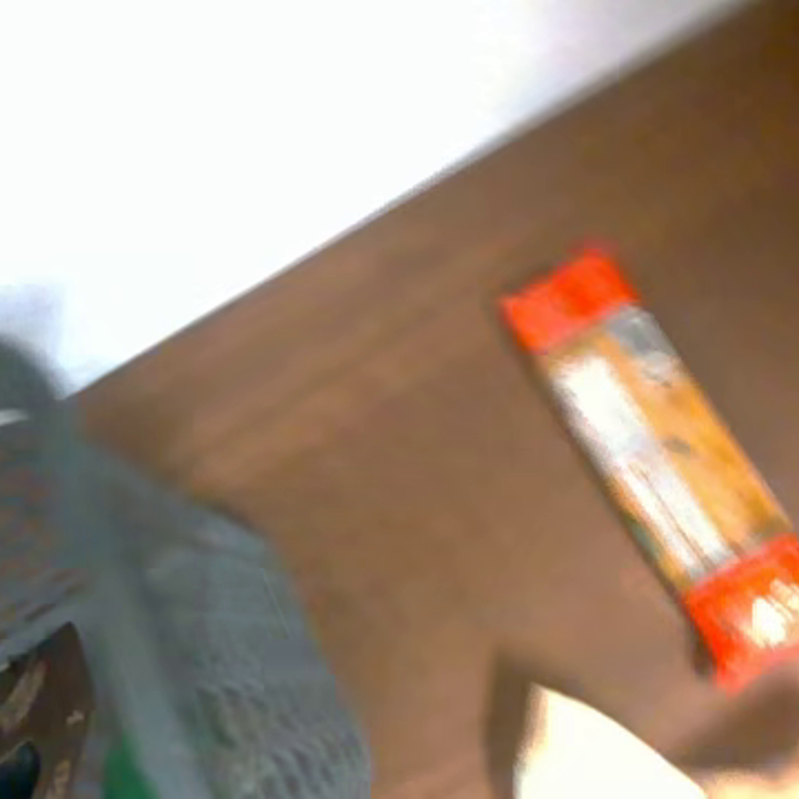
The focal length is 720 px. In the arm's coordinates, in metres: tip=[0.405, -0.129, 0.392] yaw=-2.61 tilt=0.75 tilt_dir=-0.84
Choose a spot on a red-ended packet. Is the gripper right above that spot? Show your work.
Red-ended packet: at (711, 529)
Going straight down, the gripper lands at: (584, 633)
Error right in the image ≈ 0.082 m
Error up in the image ≈ 0.062 m
Image right, in the arm's axes = (cos(yaw), sin(yaw)) = (cos(-2.61), sin(-2.61)) = (-0.862, -0.507)
Image up, in the arm's axes = (-sin(yaw), cos(yaw)) = (0.507, -0.862)
Move = error right · image right + error up · image up = 0.082 · (-0.862, -0.507) + 0.062 · (0.507, -0.862) = (-0.039, -0.095) m
Target = tip + move = (0.405, -0.129) + (-0.039, -0.095) = (0.366, -0.224) m
Distance to move = √((-0.039)² + (-0.095)²) = 0.103 m
Lined up (within 0.02 m)? 0.103 ≥ 0.02, so no
